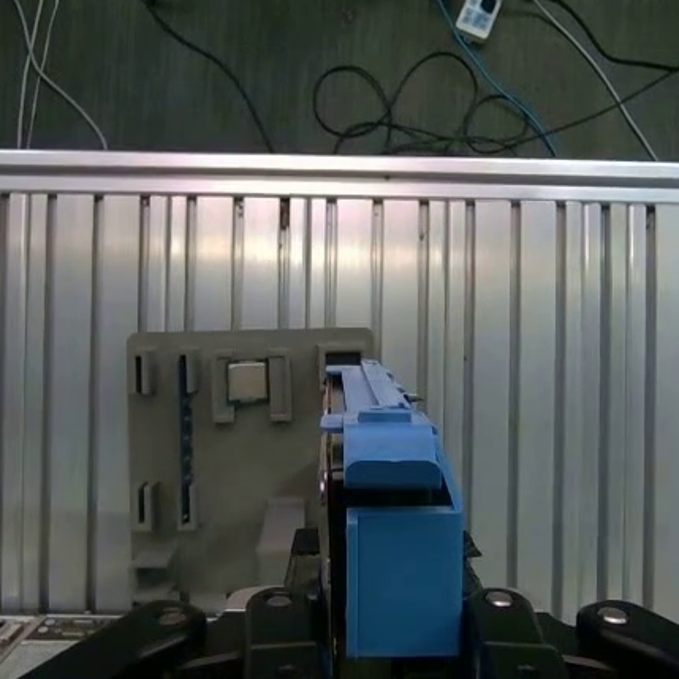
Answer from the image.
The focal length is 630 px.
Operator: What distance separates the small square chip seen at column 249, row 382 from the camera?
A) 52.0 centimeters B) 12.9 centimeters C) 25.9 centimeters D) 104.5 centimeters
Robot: A)
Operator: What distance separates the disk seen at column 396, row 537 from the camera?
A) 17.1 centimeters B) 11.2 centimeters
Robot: B)
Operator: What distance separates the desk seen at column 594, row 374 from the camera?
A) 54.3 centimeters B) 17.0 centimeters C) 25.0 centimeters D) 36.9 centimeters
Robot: A)
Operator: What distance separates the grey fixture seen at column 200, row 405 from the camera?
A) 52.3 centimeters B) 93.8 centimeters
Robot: A)
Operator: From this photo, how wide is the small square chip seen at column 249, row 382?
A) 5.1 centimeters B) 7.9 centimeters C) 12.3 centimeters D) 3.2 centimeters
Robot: D)
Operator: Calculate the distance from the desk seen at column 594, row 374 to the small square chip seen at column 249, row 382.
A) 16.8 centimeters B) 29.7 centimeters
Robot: B)
